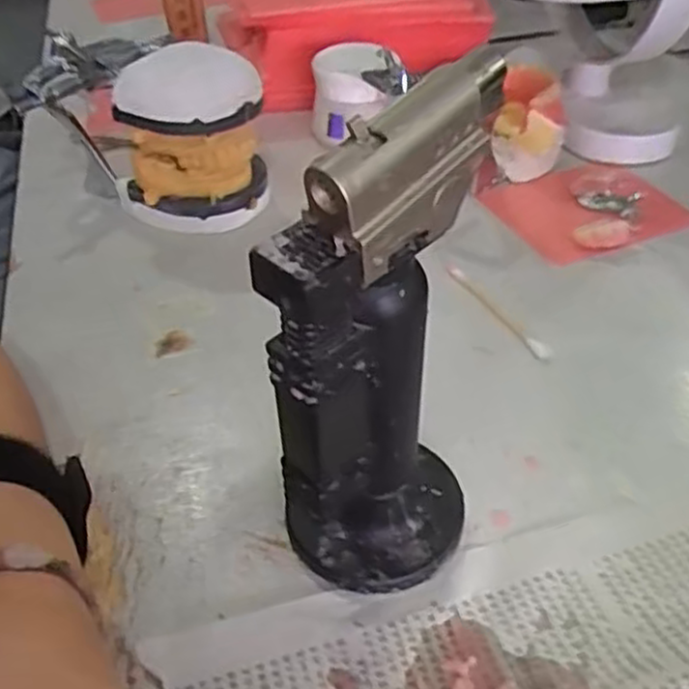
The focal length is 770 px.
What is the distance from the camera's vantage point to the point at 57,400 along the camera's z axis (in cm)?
31.0

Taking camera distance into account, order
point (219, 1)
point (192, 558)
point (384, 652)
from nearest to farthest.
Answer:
point (384, 652) → point (192, 558) → point (219, 1)

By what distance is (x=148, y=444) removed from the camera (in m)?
0.297

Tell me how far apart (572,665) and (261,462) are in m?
0.125

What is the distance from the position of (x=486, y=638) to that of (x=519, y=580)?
2.3cm

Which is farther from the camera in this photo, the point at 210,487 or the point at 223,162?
the point at 223,162

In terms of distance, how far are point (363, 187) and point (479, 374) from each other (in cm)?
16.8

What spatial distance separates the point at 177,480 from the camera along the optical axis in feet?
0.931

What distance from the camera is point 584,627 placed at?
0.774 feet

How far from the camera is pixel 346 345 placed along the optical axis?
0.617 ft

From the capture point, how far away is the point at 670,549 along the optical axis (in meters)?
0.257

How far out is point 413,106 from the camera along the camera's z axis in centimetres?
17.4

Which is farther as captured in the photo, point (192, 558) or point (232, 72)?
point (232, 72)

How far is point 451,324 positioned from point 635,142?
0.639 ft

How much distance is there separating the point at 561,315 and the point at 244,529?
0.576ft

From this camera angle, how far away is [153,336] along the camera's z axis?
1.126 feet

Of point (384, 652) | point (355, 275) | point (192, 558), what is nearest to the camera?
point (355, 275)

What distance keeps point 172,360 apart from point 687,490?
209 mm

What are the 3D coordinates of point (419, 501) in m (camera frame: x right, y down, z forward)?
(0.026, 0.053, 0.261)

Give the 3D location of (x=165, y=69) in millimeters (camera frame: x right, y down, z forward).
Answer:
(-92, -142, 397)

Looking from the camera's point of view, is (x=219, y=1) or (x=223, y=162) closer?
(x=223, y=162)

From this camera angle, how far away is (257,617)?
240mm

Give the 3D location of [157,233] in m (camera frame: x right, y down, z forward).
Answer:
(-0.097, -0.058, 0.403)
